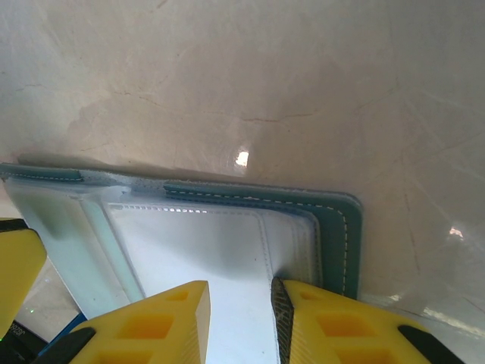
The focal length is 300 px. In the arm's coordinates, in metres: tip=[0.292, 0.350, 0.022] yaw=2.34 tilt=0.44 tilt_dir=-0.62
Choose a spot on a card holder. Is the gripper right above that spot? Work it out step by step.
Card holder: pixel (334, 228)
Where the gripper would land: (246, 290)
Offset right in the image: about 0.022 m
Offset up in the image: about 0.030 m
Image right, in the arm's axes = (cos(yaw), sin(yaw)) = (cos(2.34), sin(2.34)) = (-0.696, 0.718)
Image up, in the arm's axes = (-sin(yaw), cos(yaw)) = (-0.718, -0.696)
Move = offset right * image right + offset up * image up = 0.022 * (-0.696, 0.718) + 0.030 * (-0.718, -0.696) = (-0.037, -0.005) m
Goal = tip + move = (0.292, 0.350) + (-0.037, -0.005) = (0.255, 0.345) m
Length of the move = sqrt((-0.037)^2 + (-0.005)^2) = 0.037 m
Lined up (within 0.02 m)? 0.037 >= 0.02, so no
